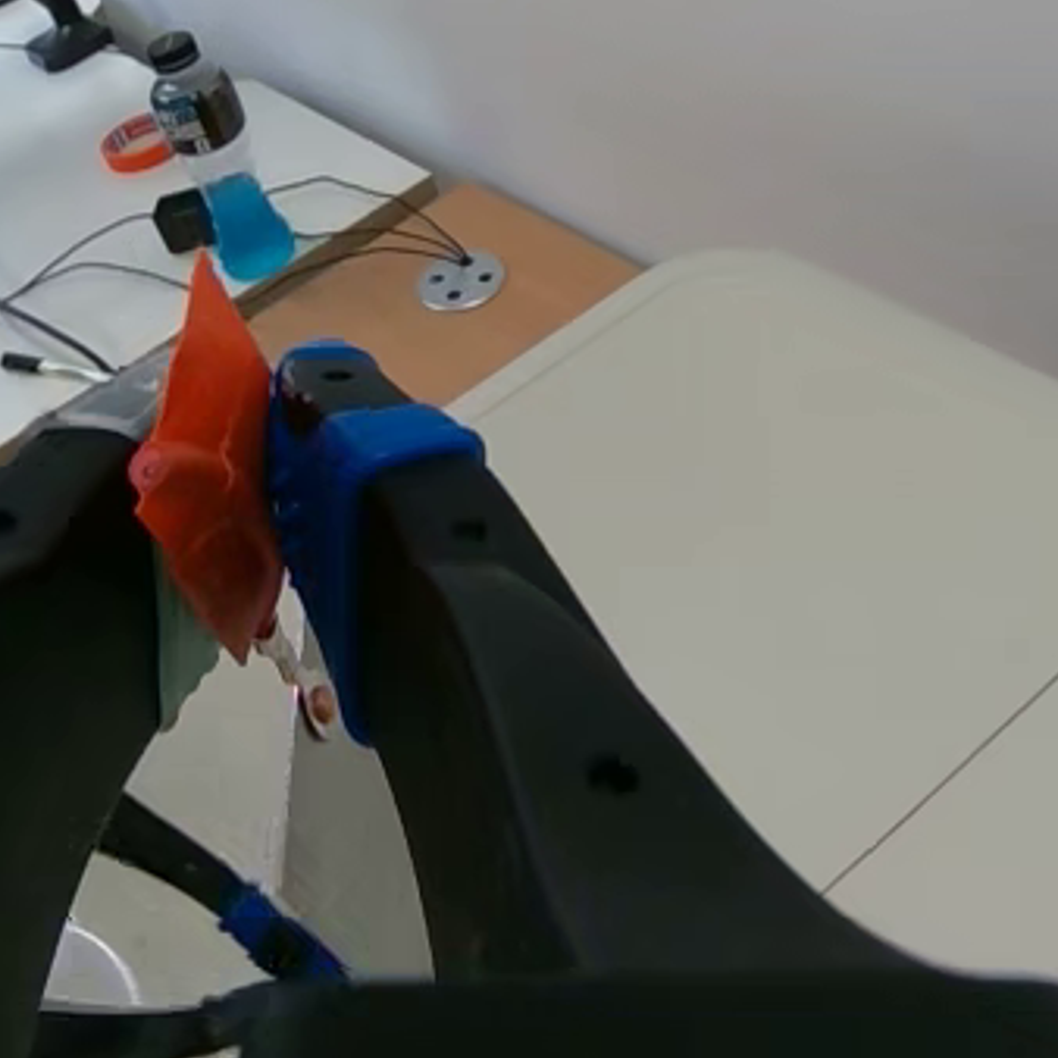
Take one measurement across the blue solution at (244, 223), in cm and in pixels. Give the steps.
True size: about 9.6 cm
Endpoints: (222, 179), (270, 274)
Size in the image = sqrt((270 - 222)^2 + (274 - 179)^2) = 106 px
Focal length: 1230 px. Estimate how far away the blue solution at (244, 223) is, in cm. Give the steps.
Depth = focal length * true size / size in the image = 1230 * 9.6 / 106 = 111.4 cm
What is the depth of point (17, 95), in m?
1.530
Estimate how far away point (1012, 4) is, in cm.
58.4
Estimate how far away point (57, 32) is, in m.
1.582
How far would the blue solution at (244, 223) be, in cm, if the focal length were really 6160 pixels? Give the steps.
Depth = focal length * true size / size in the image = 6160 * 9.6 / 106 = 557.9 cm
